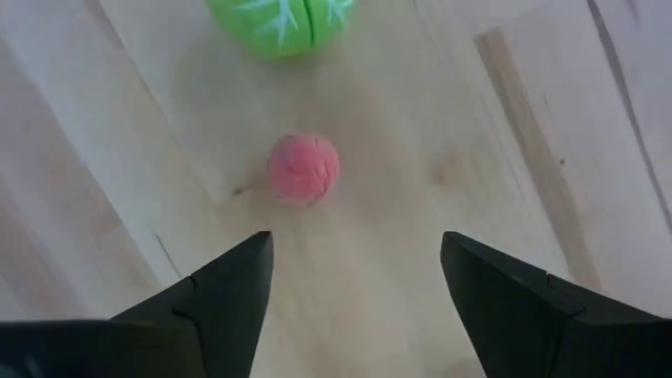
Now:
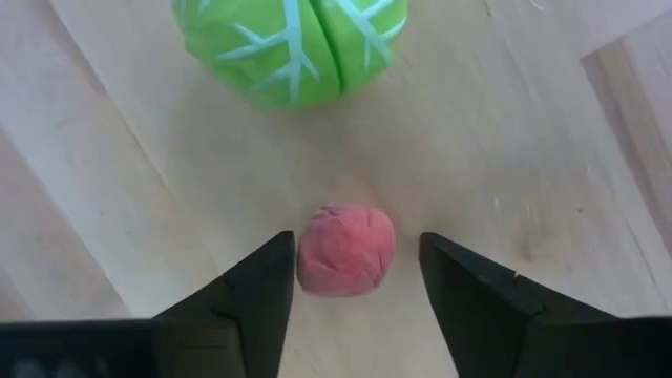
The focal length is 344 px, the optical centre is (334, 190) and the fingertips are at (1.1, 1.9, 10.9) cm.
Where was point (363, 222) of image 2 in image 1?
[313, 145]
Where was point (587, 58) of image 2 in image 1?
[477, 39]
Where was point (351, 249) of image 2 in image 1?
[305, 159]
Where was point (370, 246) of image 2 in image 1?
[318, 159]
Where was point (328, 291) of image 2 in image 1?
[290, 190]
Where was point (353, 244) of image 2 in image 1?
[306, 156]
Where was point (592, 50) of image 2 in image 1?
[480, 33]
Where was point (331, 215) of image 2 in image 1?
[291, 139]
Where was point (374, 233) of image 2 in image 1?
[321, 152]
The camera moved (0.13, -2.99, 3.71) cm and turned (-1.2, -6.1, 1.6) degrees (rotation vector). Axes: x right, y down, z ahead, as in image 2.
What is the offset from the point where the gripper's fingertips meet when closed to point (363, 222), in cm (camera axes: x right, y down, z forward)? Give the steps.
Match in image 1: (313, 145)
Lens distortion: small
Without the rotation = (313, 145) rotated by (1.2, 6.1, -1.6) degrees = (348, 138)
Shift in y = 138 - 222 = -84 px
Pixels from centre = 138 - 190 = -52 px
Depth = (focal length * move down - pixels from centre * move ahead) / shift = (344 * (-2.99) - (-52) * 3.71) / (-84) = (-1028.56 - (-192.92)) / (-84) = -835.64 / (-84) = 9.9 cm
Right of the camera = (x - centre x) * depth / focal length = (363 - 334) * 9.9 / 344 = 0.8 cm
Down from the camera = (y - centre y) * depth / focal length = (222 - 190) * 9.9 / 344 = 0.9 cm
From the fingertips = (right, down, depth) - fingertips = (0.8, 0.9, 9.9) - (1.1, 1.9, 10.9) = (-0.3, -1.0, -1.0) cm
Between the fingers? maybe
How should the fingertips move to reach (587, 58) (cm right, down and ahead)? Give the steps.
Match in image 1: (477, 39)
Lens distortion: small
Without the rotation = (477, 39) rotated by (1.2, 6.1, -1.6) degrees = (519, 17)
Shift in x = 519 - 587 = -68 px
Pixels from centre = 519 - 334 = 185 px
Depth = (focal length * move right - pixels from centre * move ahead) / shift = (344 * 0.13 - 185 * 3.71) / (-68) = (44.72 - 686.35) / (-68) = -641.63 / (-68) = 9.4 cm
Right of the camera = (x - centre x) * depth / focal length = (587 - 334) * 9.4 / 344 = 6.9 cm
Down from the camera = (y - centre y) * depth / focal length = (58 - 190) * 9.4 / 344 = -3.6 cm
From the fingertips = (right, down, depth) - fingertips = (6.9, -3.6, 9.4) - (1.1, 1.9, 10.9) = (5.8, -5.5, -1.5) cm
Between the fingers? no
